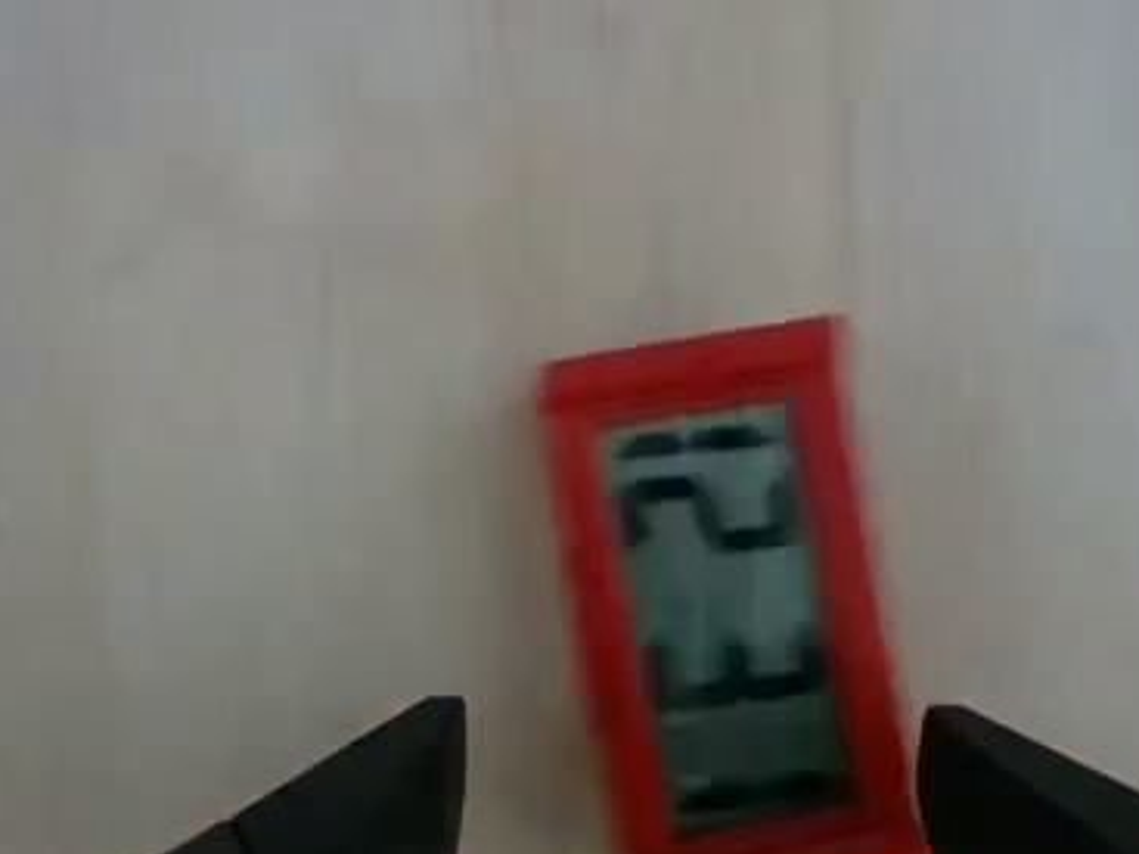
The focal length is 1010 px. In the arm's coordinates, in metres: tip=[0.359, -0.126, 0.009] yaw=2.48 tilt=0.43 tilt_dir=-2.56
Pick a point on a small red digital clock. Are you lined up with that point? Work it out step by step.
Small red digital clock: pixel (733, 656)
Going straight down, the gripper lands at: (684, 742)
Gap right in the image ≈ 0.006 m
Gap up in the image ≈ 0.010 m
Image right, in the arm's axes = (cos(yaw), sin(yaw)) = (cos(2.48), sin(2.48)) = (-0.789, 0.614)
Image up, in the arm's axes = (-sin(yaw), cos(yaw)) = (-0.614, -0.789)
Move = gap right · image right + gap up · image up = 0.006 · (-0.789, 0.614) + 0.010 · (-0.614, -0.789) = (-0.011, -0.004) m
Goal = tip + move = (0.359, -0.126) + (-0.011, -0.004) = (0.348, -0.130) m
Length of the move = √((-0.011)² + (-0.004)²) = 0.012 m
Lined up (within 0.02 m)? 0.012 < 0.02, so yes
